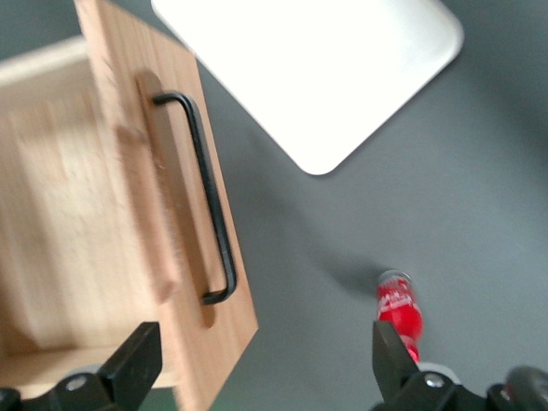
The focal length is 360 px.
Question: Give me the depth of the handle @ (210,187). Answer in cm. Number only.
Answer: 27.1

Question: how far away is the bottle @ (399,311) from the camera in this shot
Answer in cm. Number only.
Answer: 42.2

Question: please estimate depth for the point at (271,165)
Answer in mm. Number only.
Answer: 544

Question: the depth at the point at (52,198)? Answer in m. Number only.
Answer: 0.379

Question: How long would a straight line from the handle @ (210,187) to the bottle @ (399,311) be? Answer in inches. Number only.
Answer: 11.2

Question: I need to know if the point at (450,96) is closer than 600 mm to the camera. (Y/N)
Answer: Y.

